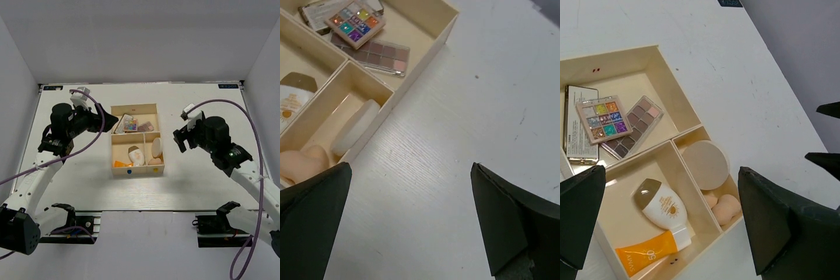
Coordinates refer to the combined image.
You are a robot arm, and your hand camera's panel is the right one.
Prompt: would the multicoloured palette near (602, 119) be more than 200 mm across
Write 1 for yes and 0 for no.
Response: 0

